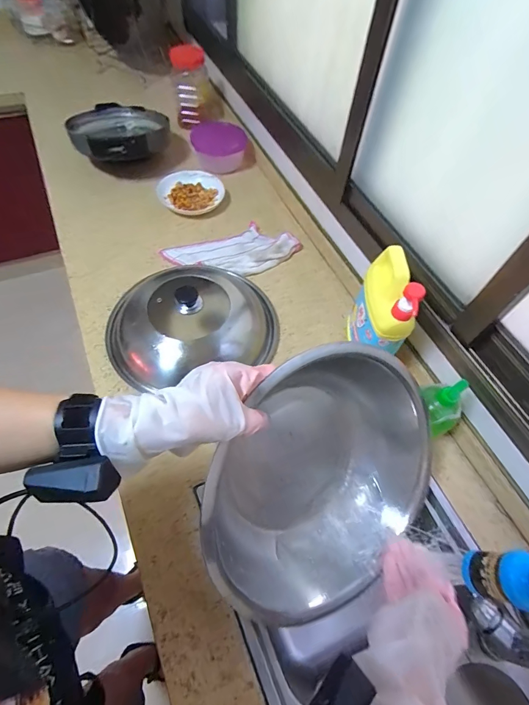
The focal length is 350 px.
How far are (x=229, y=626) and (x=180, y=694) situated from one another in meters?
0.094

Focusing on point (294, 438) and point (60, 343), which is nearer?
point (294, 438)

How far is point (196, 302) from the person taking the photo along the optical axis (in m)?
0.676

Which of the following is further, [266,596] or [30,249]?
[30,249]

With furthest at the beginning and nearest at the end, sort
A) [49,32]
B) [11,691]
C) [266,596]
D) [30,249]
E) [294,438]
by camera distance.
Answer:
[30,249]
[49,32]
[294,438]
[266,596]
[11,691]

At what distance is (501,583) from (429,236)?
0.728m

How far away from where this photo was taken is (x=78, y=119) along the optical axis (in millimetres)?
1052

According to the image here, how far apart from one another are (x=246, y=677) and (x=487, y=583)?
35.8cm

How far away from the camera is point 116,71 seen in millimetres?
1335

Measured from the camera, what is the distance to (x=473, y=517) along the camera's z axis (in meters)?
0.562

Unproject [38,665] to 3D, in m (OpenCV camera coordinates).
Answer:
(-0.207, 0.288, 0.313)

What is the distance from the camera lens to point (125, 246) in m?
0.887

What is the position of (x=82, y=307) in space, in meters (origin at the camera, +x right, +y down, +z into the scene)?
(-0.385, -0.092, 0.761)

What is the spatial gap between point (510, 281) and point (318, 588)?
0.514 meters

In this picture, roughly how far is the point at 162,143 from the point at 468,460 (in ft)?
3.505

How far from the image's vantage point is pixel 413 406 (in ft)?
1.659

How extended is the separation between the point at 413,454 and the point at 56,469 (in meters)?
0.469

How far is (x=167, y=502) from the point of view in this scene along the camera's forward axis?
0.567m

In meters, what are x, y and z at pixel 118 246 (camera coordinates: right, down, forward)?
(-0.358, -0.257, 0.889)

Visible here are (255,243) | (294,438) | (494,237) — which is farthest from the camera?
(255,243)

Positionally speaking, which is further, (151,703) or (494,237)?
(151,703)

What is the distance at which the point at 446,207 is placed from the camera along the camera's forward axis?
2.522 feet

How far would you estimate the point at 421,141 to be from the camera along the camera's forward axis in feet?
2.265
